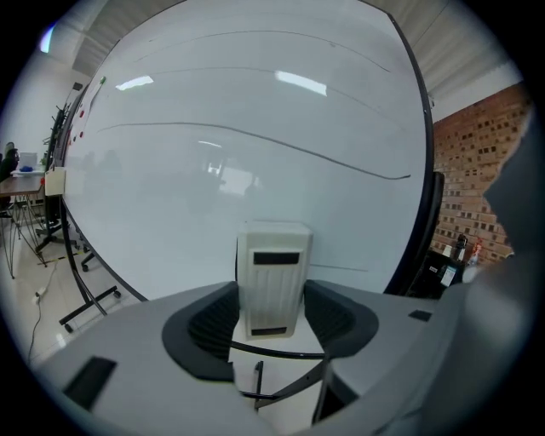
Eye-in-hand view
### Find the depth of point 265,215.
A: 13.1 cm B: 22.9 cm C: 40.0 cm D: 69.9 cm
A

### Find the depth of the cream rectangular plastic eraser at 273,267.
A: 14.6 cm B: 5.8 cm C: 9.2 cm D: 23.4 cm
C

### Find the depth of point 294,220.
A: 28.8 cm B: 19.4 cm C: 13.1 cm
C

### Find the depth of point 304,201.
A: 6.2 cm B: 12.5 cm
B

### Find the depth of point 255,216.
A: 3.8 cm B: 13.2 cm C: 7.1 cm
B

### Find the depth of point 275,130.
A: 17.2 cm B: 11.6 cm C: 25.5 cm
B

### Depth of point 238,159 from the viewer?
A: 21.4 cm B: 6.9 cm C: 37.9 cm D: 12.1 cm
D

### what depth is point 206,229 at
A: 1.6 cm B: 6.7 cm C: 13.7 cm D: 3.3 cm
C

